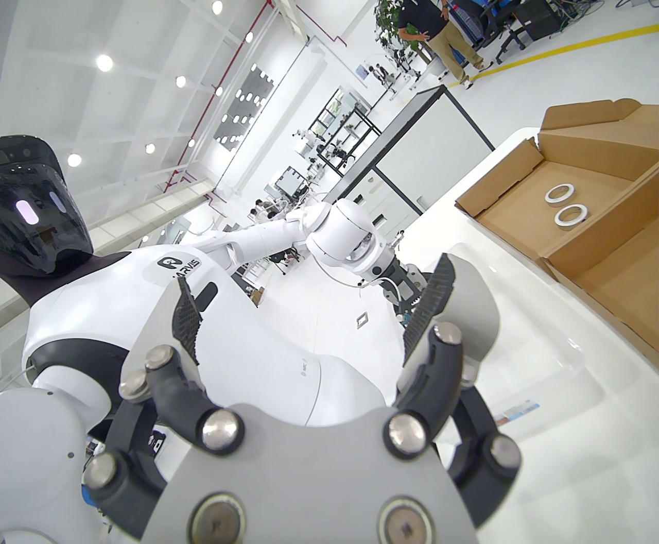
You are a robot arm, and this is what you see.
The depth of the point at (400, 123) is 3.2ft.
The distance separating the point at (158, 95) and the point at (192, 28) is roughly 4.0ft.
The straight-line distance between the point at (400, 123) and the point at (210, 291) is 3.2ft.
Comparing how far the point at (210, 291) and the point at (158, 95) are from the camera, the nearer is the point at (210, 291).
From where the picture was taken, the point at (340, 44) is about 15.8ft away.
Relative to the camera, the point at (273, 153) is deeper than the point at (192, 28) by 6.3ft.
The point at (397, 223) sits 3.6ft from the camera.
